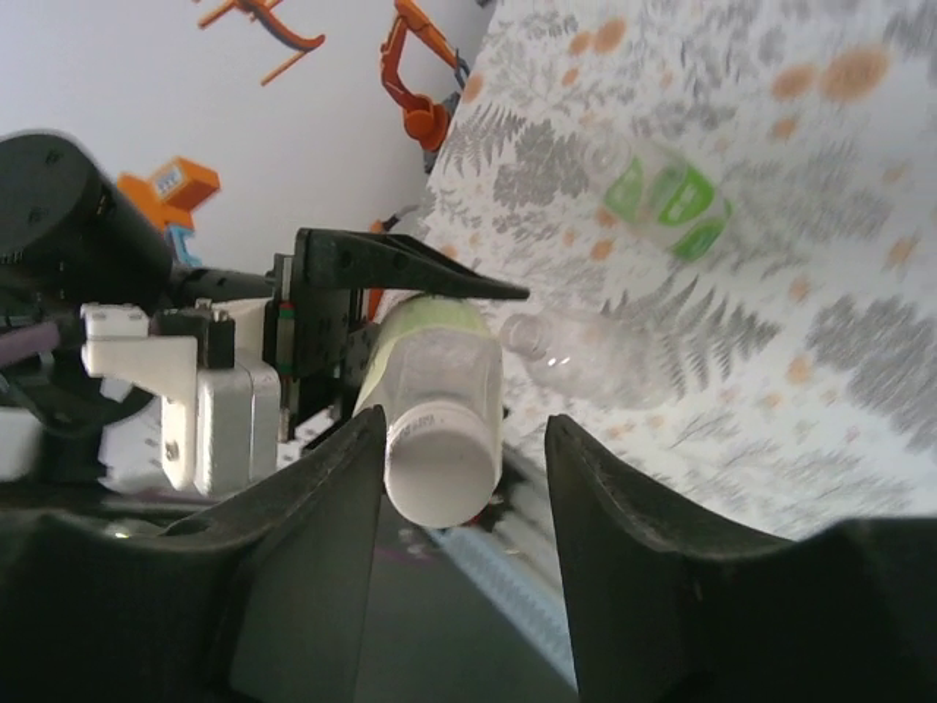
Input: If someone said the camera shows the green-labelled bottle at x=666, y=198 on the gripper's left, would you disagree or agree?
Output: disagree
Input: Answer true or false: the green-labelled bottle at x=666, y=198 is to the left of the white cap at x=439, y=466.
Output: false
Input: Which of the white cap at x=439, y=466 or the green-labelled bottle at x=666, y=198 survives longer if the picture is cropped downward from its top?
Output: the white cap
